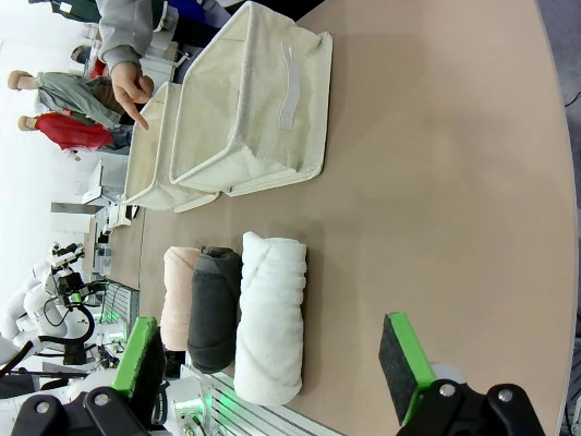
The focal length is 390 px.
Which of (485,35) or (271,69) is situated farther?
(271,69)

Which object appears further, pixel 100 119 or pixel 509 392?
pixel 100 119

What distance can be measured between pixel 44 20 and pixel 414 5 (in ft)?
16.92

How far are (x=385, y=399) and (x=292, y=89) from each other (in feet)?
1.26

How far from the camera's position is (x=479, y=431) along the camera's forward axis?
92mm

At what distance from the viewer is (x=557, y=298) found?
0.25 metres

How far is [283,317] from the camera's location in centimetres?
46.4

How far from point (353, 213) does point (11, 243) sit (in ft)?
15.63

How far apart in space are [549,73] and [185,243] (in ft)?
2.65

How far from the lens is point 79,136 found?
10.684 ft

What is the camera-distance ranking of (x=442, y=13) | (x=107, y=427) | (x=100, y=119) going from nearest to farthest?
1. (x=107, y=427)
2. (x=442, y=13)
3. (x=100, y=119)

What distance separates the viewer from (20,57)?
408.4 cm

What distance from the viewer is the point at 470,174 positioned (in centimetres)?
33.3

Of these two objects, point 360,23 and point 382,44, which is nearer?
point 382,44

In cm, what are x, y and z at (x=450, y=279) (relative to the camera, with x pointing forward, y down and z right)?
(33.7, 5.6, 14.6)

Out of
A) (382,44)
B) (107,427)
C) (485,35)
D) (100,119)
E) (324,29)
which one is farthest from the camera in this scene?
(100,119)

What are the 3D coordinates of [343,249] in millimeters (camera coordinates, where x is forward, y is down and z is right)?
(460, 36, 63)

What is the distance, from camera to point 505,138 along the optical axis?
1.004 feet

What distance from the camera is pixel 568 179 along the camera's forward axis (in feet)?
0.84

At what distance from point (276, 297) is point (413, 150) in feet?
0.76

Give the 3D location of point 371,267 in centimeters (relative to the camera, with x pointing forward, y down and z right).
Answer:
(42.0, 5.4, 8.8)

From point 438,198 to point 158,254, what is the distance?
2.914 ft

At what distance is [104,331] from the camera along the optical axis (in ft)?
7.60
